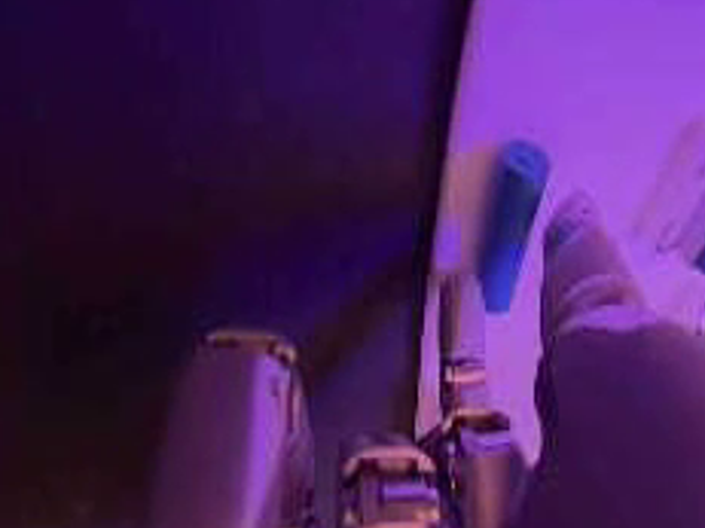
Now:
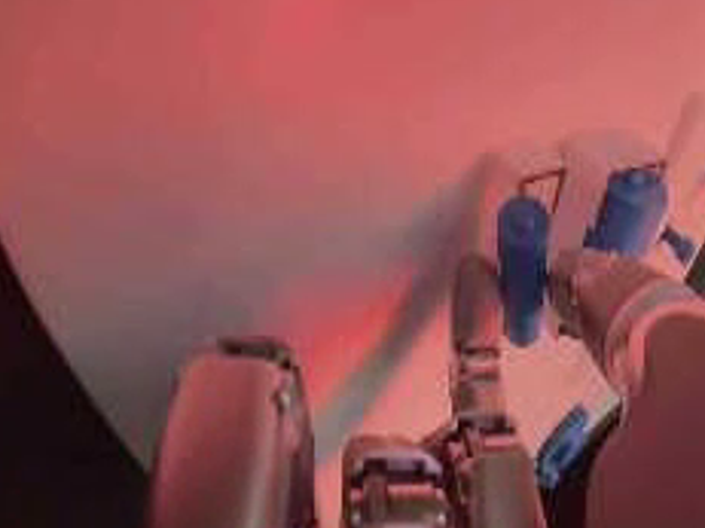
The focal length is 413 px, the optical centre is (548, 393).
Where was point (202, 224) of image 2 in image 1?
[563, 82]
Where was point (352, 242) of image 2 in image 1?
[615, 141]
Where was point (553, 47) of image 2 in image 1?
out of view
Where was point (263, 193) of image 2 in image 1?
[596, 83]
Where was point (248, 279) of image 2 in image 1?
[563, 134]
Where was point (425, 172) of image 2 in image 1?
[664, 114]
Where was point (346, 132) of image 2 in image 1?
[644, 70]
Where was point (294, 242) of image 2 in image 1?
[593, 124]
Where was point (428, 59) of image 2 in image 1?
[692, 46]
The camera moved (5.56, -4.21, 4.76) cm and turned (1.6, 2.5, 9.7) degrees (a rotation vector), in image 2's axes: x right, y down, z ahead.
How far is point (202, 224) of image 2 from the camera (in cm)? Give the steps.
In image 1: (563, 82)
Lens distortion: too large to triangulate
Depth ~ 6.2 cm
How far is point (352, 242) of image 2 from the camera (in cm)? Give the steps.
In image 1: (615, 141)
Lens distortion: too large to triangulate
Depth ~ 9.5 cm
